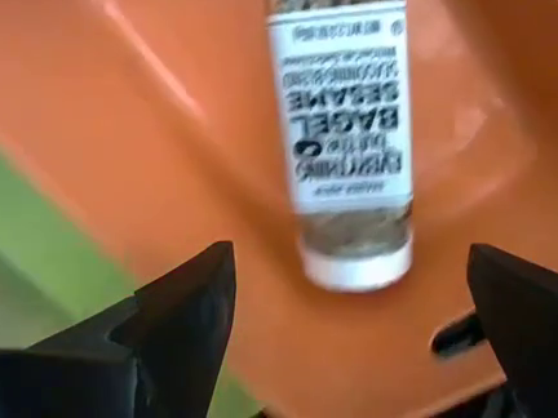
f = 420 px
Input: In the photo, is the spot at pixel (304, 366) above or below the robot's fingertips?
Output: In the photo, the spot at pixel (304, 366) is below the robot's fingertips.
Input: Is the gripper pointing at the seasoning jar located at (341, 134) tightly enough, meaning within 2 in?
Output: Yes.
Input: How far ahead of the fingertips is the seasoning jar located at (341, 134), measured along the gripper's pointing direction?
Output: Roughly 3.7 cm ahead of the tips.
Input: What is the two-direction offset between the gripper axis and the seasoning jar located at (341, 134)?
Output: It's 0.2 cm to the left and 2.4 cm up in the gripper's frame.
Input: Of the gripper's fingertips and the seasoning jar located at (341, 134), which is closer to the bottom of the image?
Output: The gripper's fingertips are nearer the bottom of the image than the seasoning jar located at (341, 134).
